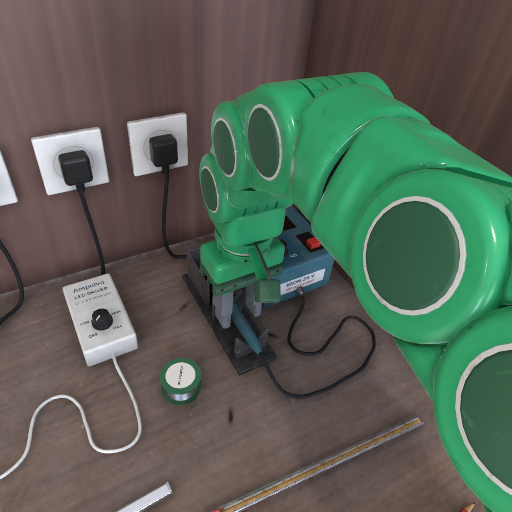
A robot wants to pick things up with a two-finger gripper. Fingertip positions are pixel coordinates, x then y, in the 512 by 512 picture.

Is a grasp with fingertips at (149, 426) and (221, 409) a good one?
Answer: No

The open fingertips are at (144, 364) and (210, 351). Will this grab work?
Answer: No

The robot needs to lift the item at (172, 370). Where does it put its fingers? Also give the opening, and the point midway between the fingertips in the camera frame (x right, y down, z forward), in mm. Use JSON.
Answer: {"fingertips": [[153, 387], [209, 381]], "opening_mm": 72, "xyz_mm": [-97, 167, 588]}

